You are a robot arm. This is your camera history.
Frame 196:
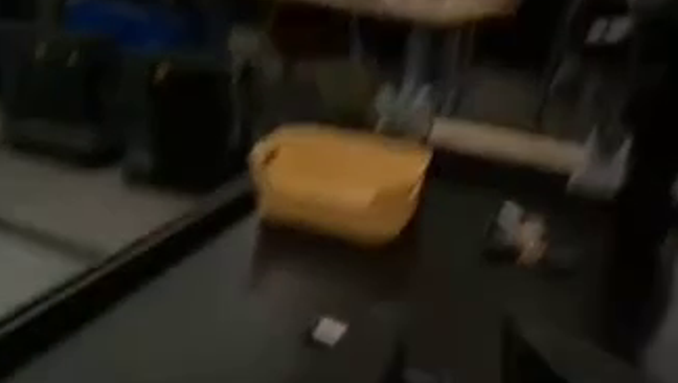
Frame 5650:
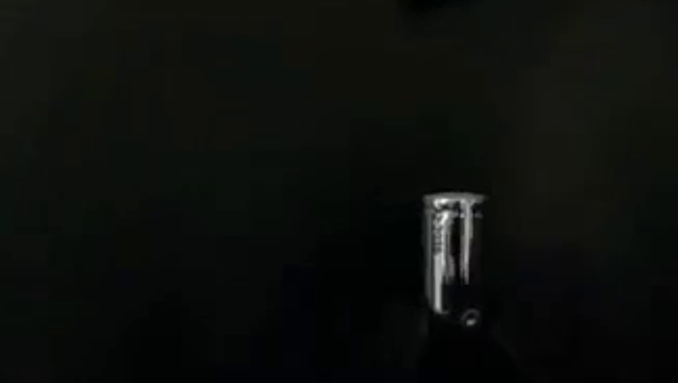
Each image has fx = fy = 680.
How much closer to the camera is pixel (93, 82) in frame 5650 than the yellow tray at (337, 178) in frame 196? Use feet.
2 ft
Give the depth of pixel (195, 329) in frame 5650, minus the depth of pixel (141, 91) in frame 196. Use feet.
-8 ft
